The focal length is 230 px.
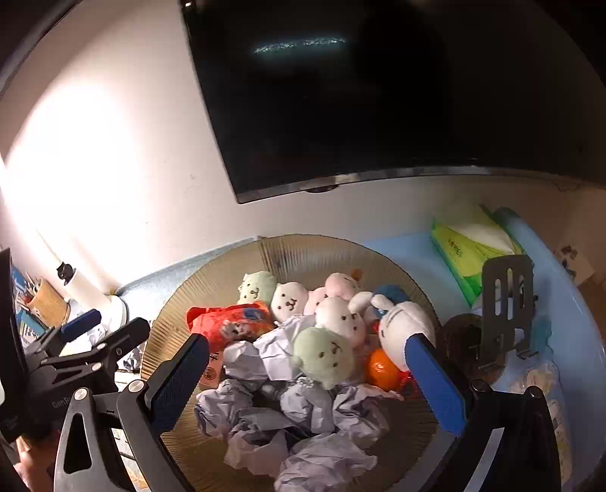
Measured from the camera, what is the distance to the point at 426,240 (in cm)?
28.2

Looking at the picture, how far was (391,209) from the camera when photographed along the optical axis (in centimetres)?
25.5

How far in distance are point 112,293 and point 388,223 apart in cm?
48.9

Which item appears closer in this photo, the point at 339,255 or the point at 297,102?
the point at 297,102

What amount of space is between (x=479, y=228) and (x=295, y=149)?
0.24 metres

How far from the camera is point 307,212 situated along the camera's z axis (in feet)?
0.84

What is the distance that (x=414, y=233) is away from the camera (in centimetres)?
28.1

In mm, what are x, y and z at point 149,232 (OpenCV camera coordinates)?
(-207, -41, 252)

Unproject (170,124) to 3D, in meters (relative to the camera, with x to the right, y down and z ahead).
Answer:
(-0.133, -0.135, 0.167)

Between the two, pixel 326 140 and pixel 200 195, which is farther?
pixel 200 195

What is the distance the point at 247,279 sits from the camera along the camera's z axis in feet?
0.69

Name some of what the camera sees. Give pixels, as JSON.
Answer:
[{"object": "red snack packet", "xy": [227, 322]}, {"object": "blue cap", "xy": [392, 293]}, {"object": "orange ball", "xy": [380, 365]}]

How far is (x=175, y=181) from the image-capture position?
211mm

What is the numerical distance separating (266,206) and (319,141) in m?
0.14

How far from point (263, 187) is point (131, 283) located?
0.34m

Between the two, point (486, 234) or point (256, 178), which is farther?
point (486, 234)

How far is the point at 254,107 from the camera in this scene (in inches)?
3.73

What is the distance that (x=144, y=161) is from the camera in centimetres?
18.7
